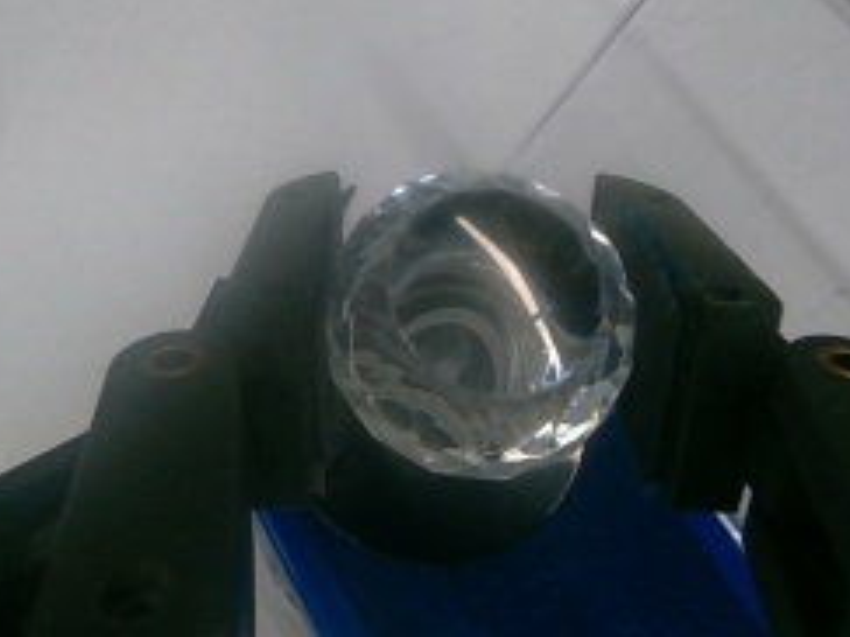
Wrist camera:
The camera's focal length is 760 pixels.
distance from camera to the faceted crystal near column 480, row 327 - 3 inches
